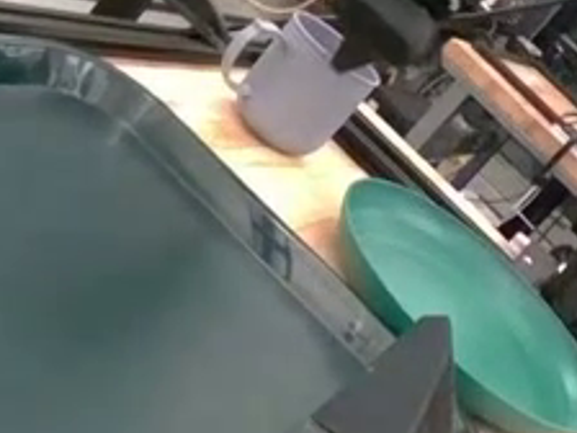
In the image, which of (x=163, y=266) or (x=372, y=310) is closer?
(x=163, y=266)

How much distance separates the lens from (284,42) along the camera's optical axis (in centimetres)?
64.7

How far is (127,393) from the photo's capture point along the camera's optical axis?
36.3cm

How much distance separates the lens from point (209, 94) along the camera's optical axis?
67.4cm

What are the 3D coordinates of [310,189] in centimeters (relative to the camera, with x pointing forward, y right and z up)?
(66.2, 1.9, 2.1)

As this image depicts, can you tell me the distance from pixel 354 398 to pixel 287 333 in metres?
0.397

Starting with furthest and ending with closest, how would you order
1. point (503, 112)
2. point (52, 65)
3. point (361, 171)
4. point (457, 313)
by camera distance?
point (503, 112)
point (361, 171)
point (457, 313)
point (52, 65)

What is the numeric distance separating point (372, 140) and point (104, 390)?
531 millimetres

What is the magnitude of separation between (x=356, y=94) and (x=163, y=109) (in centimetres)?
18.2

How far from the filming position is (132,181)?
495 mm

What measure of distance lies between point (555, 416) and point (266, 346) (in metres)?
0.259

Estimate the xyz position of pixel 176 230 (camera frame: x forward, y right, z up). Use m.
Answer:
(0.484, -0.059, -0.008)

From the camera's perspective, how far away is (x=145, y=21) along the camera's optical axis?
0.658 metres

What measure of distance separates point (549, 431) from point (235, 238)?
0.804 feet

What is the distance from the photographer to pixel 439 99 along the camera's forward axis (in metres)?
2.152

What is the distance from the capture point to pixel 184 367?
398 mm

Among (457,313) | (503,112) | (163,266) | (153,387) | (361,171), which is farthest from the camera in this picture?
(503,112)

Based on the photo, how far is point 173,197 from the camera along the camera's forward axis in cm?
51.0

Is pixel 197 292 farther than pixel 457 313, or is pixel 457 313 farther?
pixel 457 313

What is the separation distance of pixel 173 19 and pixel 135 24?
0.261 ft

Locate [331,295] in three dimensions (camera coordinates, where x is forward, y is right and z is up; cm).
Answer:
(50.8, 2.7, -4.7)

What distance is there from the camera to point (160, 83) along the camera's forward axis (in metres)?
0.623
